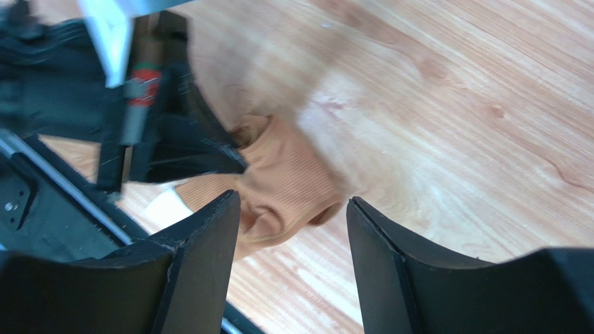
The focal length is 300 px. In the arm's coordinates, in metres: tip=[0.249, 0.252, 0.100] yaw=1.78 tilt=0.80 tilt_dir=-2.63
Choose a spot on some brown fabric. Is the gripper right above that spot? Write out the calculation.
Brown fabric: pixel (291, 198)
Going straight down, the gripper lands at: (324, 175)
Gap right in the picture ≈ -0.023 m
Gap up in the picture ≈ -0.017 m
Picture right, in the arm's axes = (cos(yaw), sin(yaw)) = (cos(1.78), sin(1.78)) = (-0.208, 0.978)
Picture up, in the arm's axes = (-sin(yaw), cos(yaw)) = (-0.978, -0.208)
Move = gap right × picture right + gap up × picture up = -0.023 × (-0.208, 0.978) + (-0.017) × (-0.978, -0.208) = (0.021, -0.019) m
Goal = tip + move = (0.249, 0.252) + (0.021, -0.019) = (0.270, 0.233) m
Distance to move = √(0.021² + (-0.019)²) = 0.028 m
Lined up (within 0.02 m)? 0.028 ≥ 0.02, so no
